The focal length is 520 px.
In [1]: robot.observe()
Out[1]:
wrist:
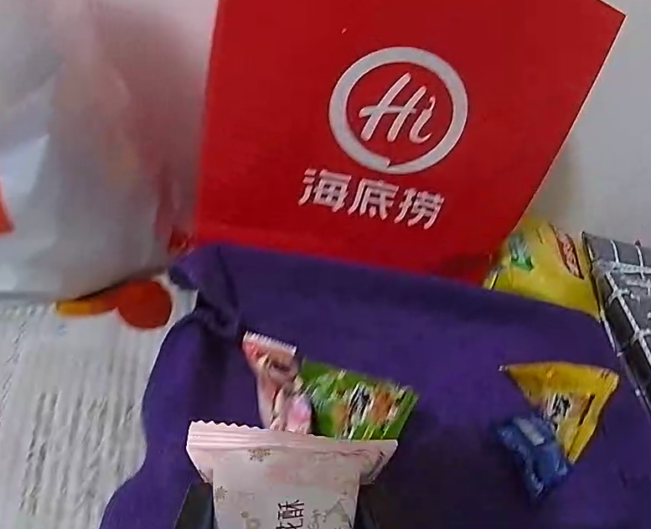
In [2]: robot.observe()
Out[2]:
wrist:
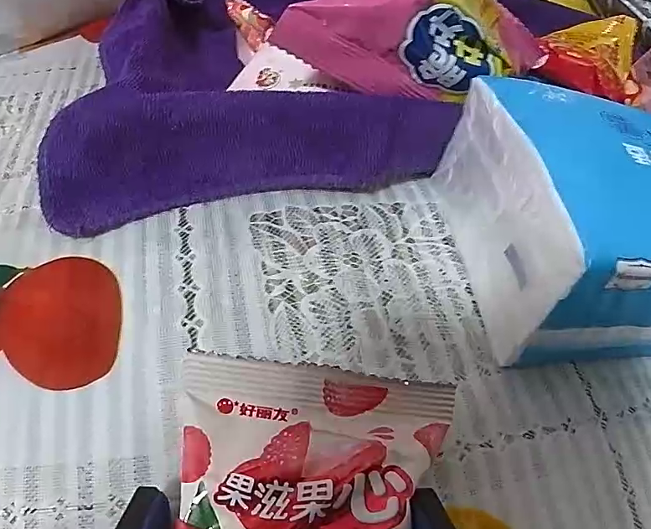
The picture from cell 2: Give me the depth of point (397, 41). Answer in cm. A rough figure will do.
17 cm.
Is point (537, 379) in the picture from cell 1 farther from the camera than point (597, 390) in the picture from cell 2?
Yes.
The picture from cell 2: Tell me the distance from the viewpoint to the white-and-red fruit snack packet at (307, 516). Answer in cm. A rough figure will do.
9 cm.
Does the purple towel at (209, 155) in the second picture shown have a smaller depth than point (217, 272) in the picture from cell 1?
Yes.
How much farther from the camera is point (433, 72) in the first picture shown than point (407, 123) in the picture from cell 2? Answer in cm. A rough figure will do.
10 cm.
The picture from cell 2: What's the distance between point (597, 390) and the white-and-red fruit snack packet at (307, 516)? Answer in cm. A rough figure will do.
11 cm.
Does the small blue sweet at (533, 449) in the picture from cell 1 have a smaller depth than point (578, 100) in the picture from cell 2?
No.
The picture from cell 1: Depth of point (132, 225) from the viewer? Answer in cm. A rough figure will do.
32 cm.
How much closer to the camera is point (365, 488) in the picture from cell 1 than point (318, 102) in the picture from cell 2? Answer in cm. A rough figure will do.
7 cm.
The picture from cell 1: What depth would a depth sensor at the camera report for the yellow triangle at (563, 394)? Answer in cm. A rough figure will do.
32 cm.
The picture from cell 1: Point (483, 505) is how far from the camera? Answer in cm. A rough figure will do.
28 cm.
